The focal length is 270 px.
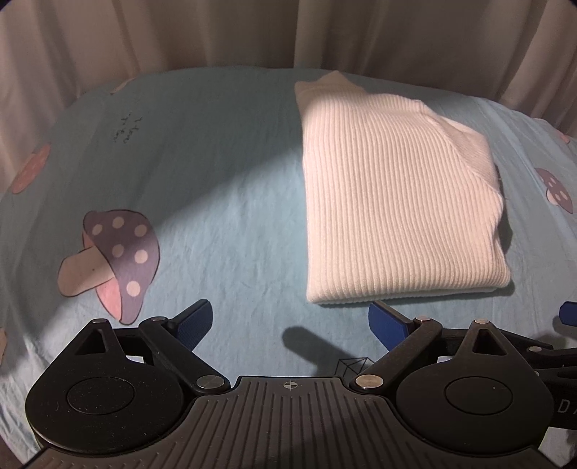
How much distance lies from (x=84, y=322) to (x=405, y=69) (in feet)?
2.232

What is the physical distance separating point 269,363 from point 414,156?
0.218 meters

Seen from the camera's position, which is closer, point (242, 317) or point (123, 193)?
point (242, 317)

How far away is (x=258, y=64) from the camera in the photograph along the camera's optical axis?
1.558 ft

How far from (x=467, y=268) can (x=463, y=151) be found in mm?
127

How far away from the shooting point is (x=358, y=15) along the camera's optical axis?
35.9 centimetres

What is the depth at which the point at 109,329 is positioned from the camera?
7.8 centimetres

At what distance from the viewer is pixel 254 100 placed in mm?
367

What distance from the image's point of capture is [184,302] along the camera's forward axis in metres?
0.217

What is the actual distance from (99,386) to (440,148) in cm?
29.1

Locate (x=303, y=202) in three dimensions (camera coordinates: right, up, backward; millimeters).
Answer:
(17, 33, -264)

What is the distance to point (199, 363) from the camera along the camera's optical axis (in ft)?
0.225

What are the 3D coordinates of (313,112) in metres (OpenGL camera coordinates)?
(0.029, 0.136, -0.273)

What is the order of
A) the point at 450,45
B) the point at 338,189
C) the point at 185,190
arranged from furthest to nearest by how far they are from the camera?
the point at 450,45 > the point at 185,190 > the point at 338,189

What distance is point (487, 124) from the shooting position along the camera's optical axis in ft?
1.102

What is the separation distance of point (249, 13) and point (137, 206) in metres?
0.404

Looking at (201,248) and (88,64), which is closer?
(201,248)

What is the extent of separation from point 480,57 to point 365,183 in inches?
19.90

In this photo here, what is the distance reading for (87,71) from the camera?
1.366ft

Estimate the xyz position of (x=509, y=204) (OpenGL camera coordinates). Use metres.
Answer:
(0.281, 0.040, -0.249)

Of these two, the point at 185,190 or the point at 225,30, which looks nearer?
the point at 185,190

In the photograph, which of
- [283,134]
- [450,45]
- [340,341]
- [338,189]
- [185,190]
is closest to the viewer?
[340,341]

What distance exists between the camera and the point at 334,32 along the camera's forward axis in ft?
1.317
